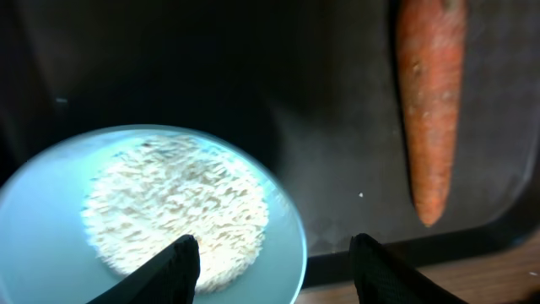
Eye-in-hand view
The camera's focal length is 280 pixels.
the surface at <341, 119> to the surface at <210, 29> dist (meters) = 0.080
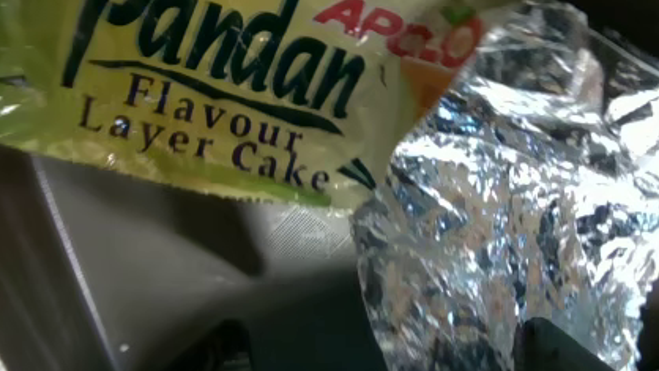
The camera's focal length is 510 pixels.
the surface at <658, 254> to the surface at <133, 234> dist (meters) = 0.104
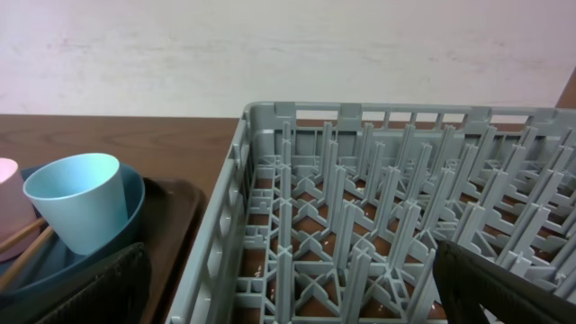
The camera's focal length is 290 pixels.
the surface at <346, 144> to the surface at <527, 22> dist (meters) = 0.411
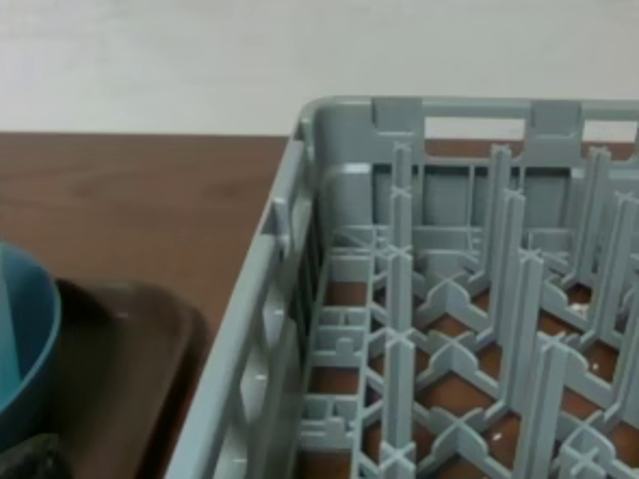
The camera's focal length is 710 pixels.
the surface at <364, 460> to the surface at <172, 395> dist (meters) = 0.105
